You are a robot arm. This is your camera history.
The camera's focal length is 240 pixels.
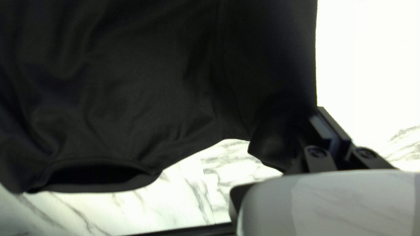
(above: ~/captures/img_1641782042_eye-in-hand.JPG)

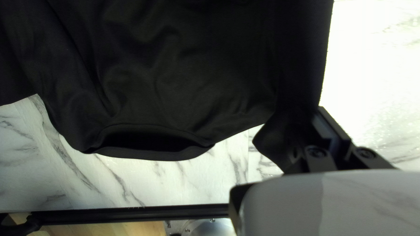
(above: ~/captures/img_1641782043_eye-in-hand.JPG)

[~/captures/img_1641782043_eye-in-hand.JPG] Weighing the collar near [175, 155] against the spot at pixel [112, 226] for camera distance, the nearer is the collar near [175, 155].
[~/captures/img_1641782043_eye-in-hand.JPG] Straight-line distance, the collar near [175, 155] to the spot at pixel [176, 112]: six centimetres.
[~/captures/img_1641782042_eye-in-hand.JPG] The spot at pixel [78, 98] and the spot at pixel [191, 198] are twenty-one centimetres apart.
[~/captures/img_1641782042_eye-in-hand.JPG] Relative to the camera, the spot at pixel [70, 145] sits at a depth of thirty centimetres.
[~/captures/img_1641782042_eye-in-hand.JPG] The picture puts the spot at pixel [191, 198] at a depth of thirty-six centimetres.
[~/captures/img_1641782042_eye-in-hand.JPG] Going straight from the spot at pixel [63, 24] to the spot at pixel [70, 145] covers fifteen centimetres.
